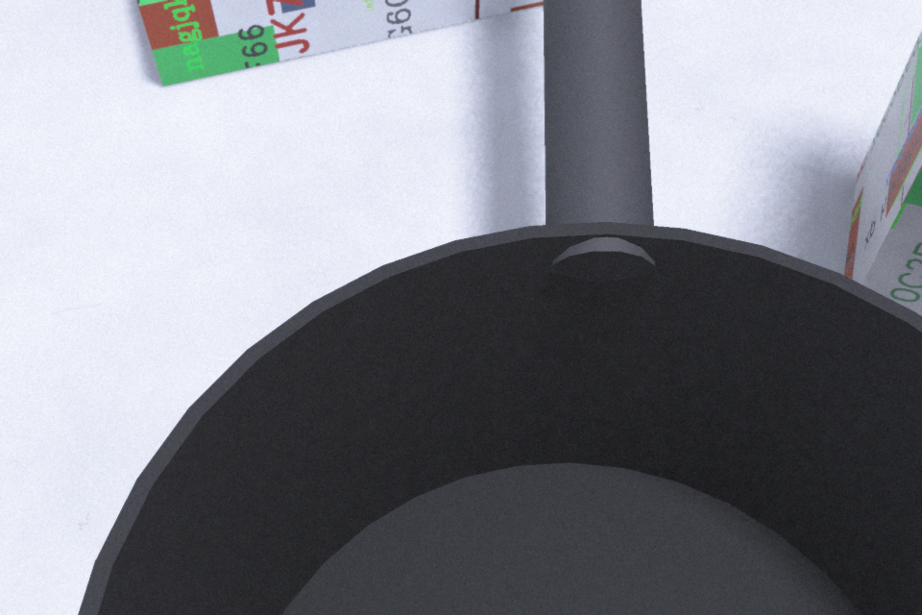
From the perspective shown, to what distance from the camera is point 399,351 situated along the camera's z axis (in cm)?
22.1

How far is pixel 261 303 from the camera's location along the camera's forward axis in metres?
0.314

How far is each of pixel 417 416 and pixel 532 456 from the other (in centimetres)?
4.5

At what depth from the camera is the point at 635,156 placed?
0.217 metres

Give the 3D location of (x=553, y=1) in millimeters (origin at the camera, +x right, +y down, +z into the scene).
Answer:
(20, -67, 237)

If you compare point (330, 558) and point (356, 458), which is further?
point (330, 558)

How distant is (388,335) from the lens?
0.215 metres

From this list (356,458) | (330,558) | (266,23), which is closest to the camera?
(356,458)

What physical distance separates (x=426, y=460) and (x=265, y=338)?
0.264 ft

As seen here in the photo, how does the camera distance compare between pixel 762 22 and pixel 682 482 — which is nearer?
pixel 682 482

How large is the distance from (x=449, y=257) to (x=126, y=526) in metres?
0.075

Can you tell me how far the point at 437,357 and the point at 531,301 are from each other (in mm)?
24

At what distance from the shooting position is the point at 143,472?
17.9cm

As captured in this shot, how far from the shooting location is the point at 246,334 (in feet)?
1.010

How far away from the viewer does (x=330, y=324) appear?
20.1 centimetres

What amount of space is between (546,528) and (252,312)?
106mm

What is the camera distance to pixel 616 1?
9.11 inches

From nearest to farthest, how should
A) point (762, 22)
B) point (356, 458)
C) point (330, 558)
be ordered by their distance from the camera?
1. point (356, 458)
2. point (330, 558)
3. point (762, 22)

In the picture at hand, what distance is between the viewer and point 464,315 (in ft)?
0.726

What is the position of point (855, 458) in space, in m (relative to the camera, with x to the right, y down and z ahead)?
(0.083, 0.032, 0.229)

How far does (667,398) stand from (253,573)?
100mm

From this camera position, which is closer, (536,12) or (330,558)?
(330,558)

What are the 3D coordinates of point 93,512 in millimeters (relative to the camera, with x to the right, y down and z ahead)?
(-94, 52, 277)
